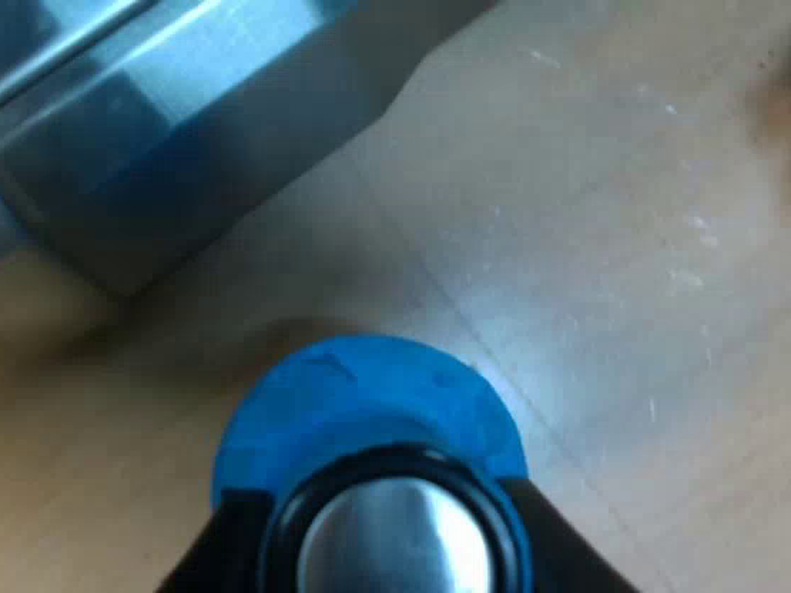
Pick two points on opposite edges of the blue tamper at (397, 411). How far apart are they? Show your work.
Actual span ≈ 4.3 cm
Opposite edges: (223, 436), (500, 397)
Span in pixels = √((500 − 223)² + (436 − 397)²) = 280 px
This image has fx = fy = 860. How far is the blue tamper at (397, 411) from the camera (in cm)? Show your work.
Depth = focal length × actual span ÷ span in pixels = 860 × 4.3 ÷ 280 = 13.2 cm
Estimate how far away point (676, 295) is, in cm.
17.8
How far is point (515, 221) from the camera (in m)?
0.175
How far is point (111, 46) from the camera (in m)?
0.113
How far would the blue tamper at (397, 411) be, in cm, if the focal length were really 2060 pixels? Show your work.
Depth = focal length × actual span ÷ span in pixels = 2060 × 4.3 ÷ 280 = 31.6 cm
